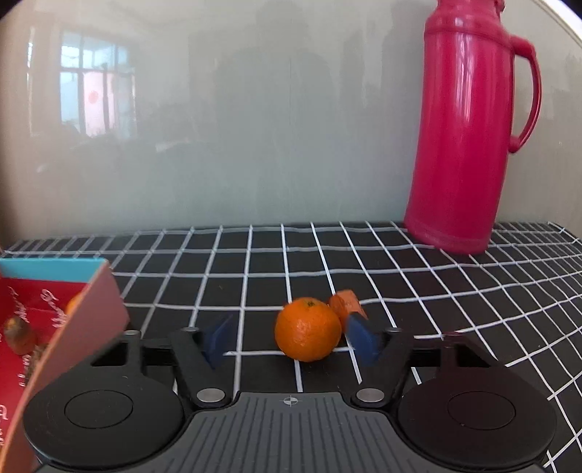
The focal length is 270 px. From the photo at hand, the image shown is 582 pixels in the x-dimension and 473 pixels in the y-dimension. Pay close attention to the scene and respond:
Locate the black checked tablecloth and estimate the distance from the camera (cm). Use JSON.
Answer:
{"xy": [255, 262], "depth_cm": 27.9}

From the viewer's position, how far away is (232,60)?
0.283 metres

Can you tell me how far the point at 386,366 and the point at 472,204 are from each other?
29.7 centimetres

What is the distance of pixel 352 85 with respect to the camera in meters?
0.310

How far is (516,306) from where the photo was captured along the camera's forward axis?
0.207m

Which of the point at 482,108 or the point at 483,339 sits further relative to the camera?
the point at 482,108

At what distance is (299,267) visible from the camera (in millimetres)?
273

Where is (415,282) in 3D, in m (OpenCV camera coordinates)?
(0.126, 0.032, 0.251)

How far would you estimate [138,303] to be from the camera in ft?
0.699

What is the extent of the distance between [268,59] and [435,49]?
213 millimetres

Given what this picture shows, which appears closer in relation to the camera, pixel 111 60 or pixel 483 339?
pixel 483 339

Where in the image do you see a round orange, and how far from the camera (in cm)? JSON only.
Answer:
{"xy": [307, 329], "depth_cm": 15.8}

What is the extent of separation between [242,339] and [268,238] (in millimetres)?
158

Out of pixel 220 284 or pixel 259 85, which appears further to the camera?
pixel 259 85

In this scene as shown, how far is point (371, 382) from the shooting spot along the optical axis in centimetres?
6.6

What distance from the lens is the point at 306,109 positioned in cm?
32.3

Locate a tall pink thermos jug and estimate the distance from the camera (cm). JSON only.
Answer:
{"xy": [469, 131], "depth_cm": 24.2}

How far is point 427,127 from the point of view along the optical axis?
0.931 feet

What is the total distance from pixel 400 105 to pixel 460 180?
14.2cm

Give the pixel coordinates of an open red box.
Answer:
[55, 320]

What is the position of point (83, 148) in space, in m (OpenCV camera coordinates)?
(-0.321, -0.157, 0.305)
